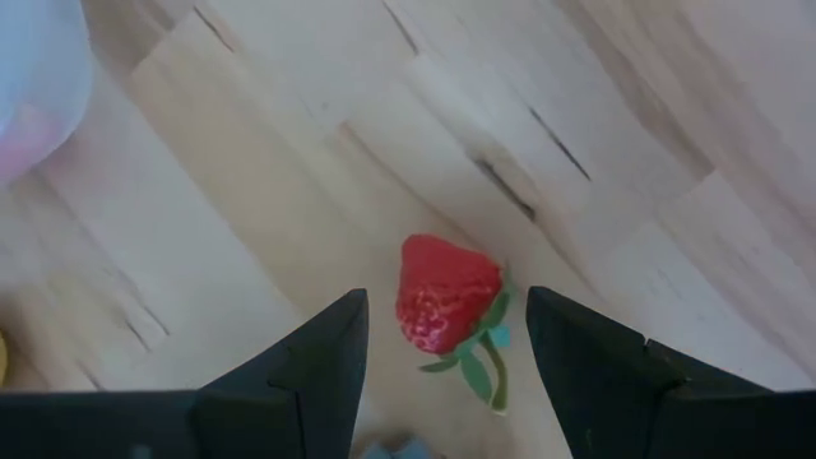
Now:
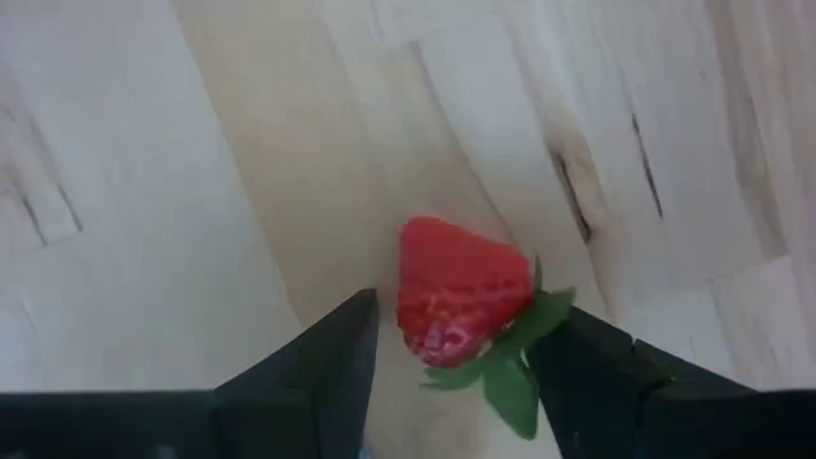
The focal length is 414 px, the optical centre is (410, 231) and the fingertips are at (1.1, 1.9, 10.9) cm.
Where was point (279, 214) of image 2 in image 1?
[288, 272]
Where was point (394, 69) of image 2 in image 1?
[336, 144]
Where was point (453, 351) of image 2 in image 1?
[437, 336]
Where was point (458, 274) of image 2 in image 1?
[438, 274]
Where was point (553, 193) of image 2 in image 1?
[493, 193]
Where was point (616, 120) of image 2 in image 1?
[518, 117]
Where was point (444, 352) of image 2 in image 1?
[431, 337]
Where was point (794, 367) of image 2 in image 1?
[768, 264]
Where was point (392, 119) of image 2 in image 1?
[347, 181]
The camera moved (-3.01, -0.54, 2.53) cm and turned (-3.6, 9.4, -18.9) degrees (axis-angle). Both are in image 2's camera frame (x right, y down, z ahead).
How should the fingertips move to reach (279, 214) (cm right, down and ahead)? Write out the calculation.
Match in image 1: (288, 272)
Lens distortion: small
Corrected for the turn = (288, 272) rotated by (3.6, -9.4, 18.9) degrees = (208, 192)
Disparity in x = 208 − 279 = -71 px
Pixels from centre = 208 − 410 = -202 px
Depth = (focal length × move right − pixels from centre × move ahead) ÷ disparity = (414 × (-3.01) − (-202) × 2.53) ÷ (-71) = (-1246.14 − (-511.06)) ÷ (-71) = -735.08 ÷ (-71) = 10.4 cm
Right of the camera = (x − centre x) × depth ÷ focal length = (279 − 410) × 10.4 ÷ 414 = -3.3 cm
Down from the camera = (y − centre y) × depth ÷ focal length = (214 − 231) × 10.4 ÷ 414 = -0.4 cm
From the fingertips = (right, down, depth) − fingertips = (-3.3, -0.4, 10.4) − (1.1, 1.9, 10.9) = (-4.4, -2.3, -0.5) cm
Between the fingers? no
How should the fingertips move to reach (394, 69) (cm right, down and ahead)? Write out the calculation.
Match in image 1: (336, 144)
Lens distortion: small
Corrected for the turn = (336, 144) rotated by (3.6, -9.4, 18.9) degrees = (302, 81)
Disparity in x = 302 − 394 = -92 px
Pixels from centre = 302 − 410 = -108 px
Depth = (focal length × move right − pixels from centre × move ahead) ÷ disparity = (414 × (-3.01) − (-108) × 2.53) ÷ (-92) = (-1246.14 − (-273.24)) ÷ (-92) = -972.9 ÷ (-92) = 10.6 cm
Right of the camera = (x − centre x) × depth ÷ focal length = (394 − 410) × 10.6 ÷ 414 = -0.4 cm
Down from the camera = (y − centre y) × depth ÷ focal length = (69 − 231) × 10.6 ÷ 414 = -4.1 cm
From the fingertips = (right, down, depth) − fingertips = (-0.4, -4.1, 10.6) − (1.1, 1.9, 10.9) = (-1.5, -6.0, -0.3) cm
Between the fingers? no
